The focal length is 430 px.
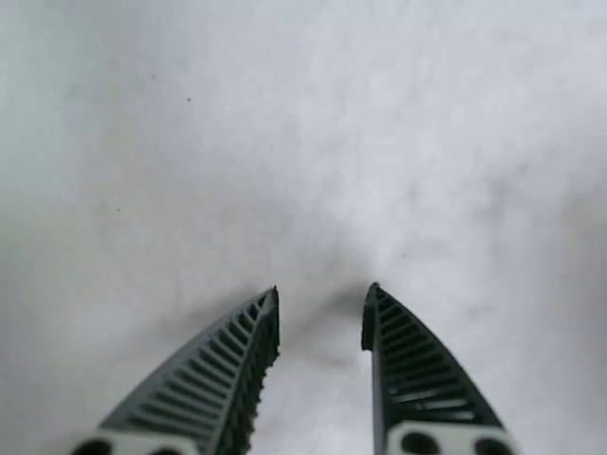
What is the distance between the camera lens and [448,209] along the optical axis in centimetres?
12.5

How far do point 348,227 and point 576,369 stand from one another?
77 millimetres

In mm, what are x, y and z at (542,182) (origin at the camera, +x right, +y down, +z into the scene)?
(68, -13, 123)

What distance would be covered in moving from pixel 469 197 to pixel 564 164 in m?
0.028

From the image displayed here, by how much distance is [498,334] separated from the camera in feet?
0.411

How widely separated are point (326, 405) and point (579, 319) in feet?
0.255

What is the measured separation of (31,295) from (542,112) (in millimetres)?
164

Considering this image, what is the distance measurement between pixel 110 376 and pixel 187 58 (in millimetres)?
101

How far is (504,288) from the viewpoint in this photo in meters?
0.125

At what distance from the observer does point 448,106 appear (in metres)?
0.124

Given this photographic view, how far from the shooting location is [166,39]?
130 millimetres

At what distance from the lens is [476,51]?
12.3 cm

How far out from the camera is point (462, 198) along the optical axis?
0.125 metres

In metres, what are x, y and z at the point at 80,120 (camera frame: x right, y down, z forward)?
(-0.069, -0.033, 0.133)

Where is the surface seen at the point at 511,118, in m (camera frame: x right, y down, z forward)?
(0.059, -0.032, 0.123)

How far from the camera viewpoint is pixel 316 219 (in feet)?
0.421

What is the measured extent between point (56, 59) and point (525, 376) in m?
0.171

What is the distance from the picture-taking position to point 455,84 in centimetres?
12.4
